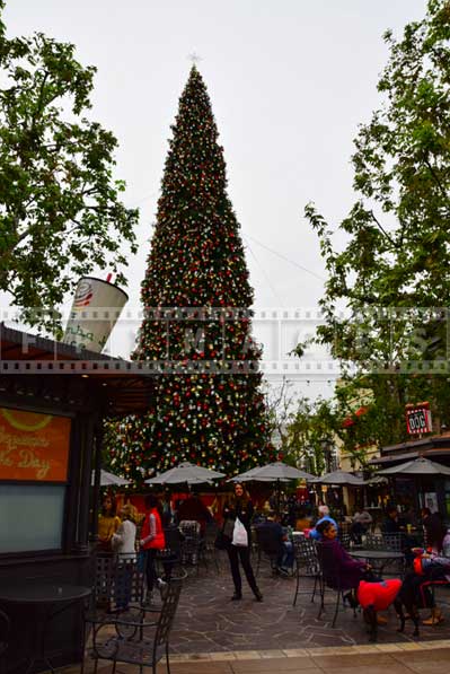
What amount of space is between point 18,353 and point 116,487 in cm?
1725

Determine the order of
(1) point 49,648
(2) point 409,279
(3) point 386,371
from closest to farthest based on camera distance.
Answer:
(1) point 49,648 → (2) point 409,279 → (3) point 386,371

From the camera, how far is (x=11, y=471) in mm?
5424

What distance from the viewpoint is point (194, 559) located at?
43.5ft

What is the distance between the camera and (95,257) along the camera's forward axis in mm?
15471

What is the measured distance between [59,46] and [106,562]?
44.2 feet

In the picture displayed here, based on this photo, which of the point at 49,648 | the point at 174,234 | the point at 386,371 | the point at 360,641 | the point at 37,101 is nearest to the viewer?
the point at 49,648

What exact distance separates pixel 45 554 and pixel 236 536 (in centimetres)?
392

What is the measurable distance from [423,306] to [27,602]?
29.5 feet

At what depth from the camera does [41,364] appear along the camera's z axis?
17.9 feet

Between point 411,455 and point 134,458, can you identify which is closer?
point 411,455

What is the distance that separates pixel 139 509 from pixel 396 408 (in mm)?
12906

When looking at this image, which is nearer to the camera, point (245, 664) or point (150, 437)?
point (245, 664)

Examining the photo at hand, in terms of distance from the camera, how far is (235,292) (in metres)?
22.6

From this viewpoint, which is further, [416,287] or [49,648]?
[416,287]

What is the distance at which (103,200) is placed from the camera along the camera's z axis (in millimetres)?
15207

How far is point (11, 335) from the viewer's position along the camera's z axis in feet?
14.9

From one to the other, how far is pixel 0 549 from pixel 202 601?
198 inches

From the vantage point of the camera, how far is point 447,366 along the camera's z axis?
429 inches

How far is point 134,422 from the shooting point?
20.6m

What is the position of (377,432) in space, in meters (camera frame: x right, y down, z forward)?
(7.75, 4.88, 26.31)

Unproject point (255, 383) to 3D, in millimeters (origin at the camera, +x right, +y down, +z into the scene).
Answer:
(1318, 2001, 22389)

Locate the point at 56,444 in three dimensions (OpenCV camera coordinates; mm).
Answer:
(-1938, 1236, 5964)
